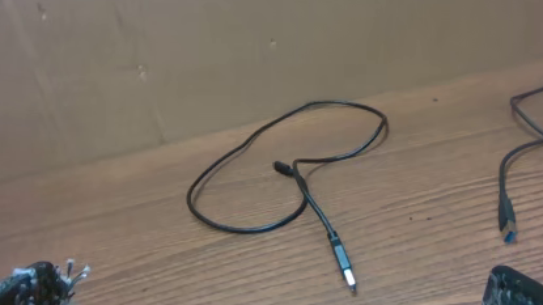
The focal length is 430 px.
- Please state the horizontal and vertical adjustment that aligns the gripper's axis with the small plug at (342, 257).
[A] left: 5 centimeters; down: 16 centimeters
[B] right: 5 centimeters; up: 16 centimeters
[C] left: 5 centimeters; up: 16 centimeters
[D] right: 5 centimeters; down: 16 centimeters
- [D]
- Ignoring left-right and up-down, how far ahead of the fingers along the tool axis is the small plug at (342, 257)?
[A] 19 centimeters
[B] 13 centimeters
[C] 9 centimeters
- [A]
